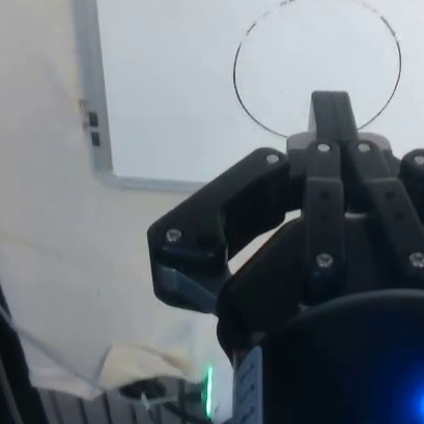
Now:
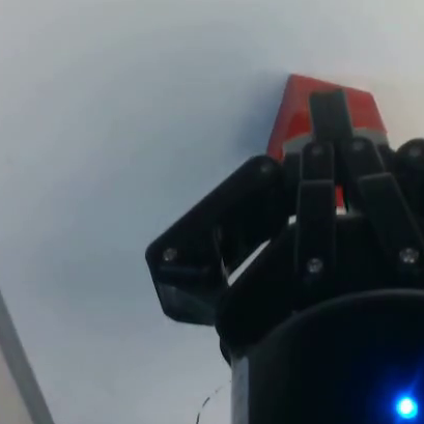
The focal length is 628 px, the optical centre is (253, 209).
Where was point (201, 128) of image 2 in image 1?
out of view
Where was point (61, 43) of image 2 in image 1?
out of view
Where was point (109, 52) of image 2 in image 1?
out of view
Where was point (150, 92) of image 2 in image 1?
out of view
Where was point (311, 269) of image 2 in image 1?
moved
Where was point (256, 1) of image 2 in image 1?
out of view
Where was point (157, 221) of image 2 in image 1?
out of view
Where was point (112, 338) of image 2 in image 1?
out of view
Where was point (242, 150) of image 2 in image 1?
out of view
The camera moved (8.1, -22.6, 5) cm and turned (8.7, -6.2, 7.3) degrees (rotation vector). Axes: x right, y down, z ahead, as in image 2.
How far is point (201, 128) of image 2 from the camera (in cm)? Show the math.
Match in image 1: out of view, so can't triangulate
Depth by eye ≈ 37.6 cm
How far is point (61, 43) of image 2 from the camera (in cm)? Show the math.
Match in image 1: out of view, so can't triangulate
Depth by eye ≈ 35.0 cm
